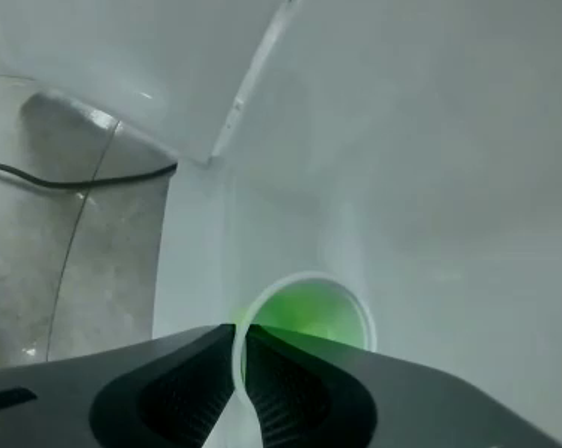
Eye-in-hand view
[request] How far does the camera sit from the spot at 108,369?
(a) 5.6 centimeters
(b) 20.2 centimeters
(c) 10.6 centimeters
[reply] a
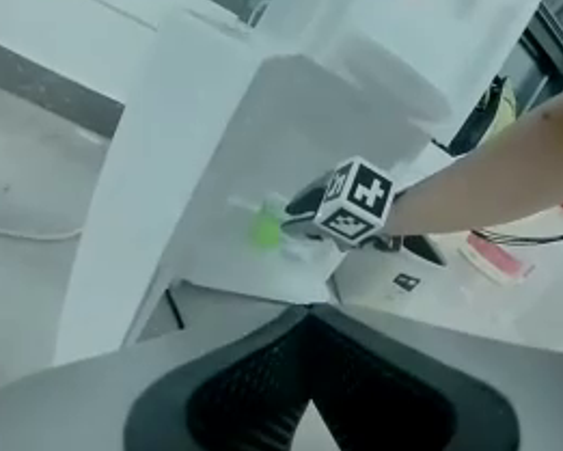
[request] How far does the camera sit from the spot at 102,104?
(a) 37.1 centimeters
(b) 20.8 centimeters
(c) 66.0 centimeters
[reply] c
